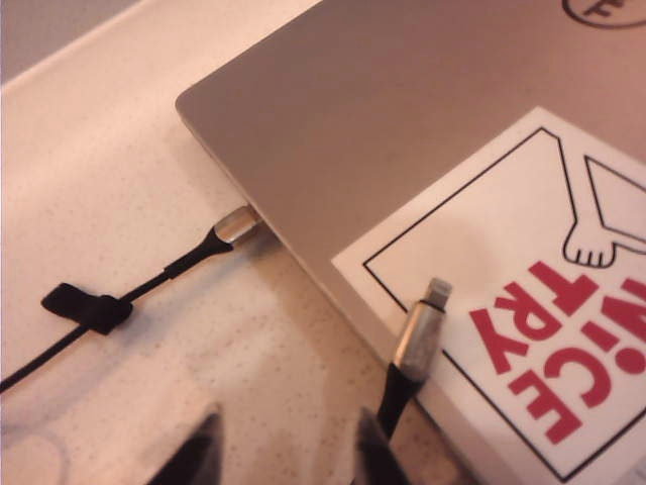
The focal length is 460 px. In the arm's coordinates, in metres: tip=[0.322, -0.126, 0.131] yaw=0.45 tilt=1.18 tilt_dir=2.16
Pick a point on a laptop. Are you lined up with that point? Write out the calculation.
Laptop: at (361, 101)
Going straight down, the gripper lands at: (351, 477)
Gap right in the picture ≈ 0.014 m
Gap up in the picture ≈ 0.132 m
Picture right, in the arm's axes = (cos(yaw), sin(yaw)) = (cos(0.45), sin(0.45)) = (0.900, 0.435)
Picture up, in the arm's axes = (-sin(yaw), cos(yaw)) = (-0.435, 0.900)
Move = gap right × picture right + gap up × picture up = 0.014 × (0.900, 0.435) + 0.132 × (-0.435, 0.900) = (-0.045, 0.125) m
New position = tip + move = (0.322, -0.126) + (-0.045, 0.125) = (0.277, -0.001) m
Length of the move = √((-0.045)² + 0.125²) = 0.133 m
Lined up (within 0.02 m)? 0.133 ≥ 0.02, so no
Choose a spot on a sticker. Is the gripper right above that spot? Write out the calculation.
Sticker: at (532, 227)
Going straight down, the gripper lands at: (351, 477)
Gap right in the picture ≈ 0.062 m
Gap up in the picture ≈ 0.060 m
Picture right, in the arm's axes = (cos(yaw), sin(yaw)) = (cos(0.45), sin(0.45)) = (0.900, 0.435)
Picture up, in the arm's axes = (-sin(yaw), cos(yaw)) = (-0.435, 0.900)
Move = gap right × picture right + gap up × picture up = 0.062 × (0.900, 0.435) + 0.060 × (-0.435, 0.900) = (0.030, 0.081) m
New position = tip + move = (0.322, -0.126) + (0.030, 0.081) = (0.352, -0.045) m
Length of the move = √(0.030² + 0.081²) = 0.086 m
Lined up (within 0.02 m)? 0.086 ≥ 0.02, so no
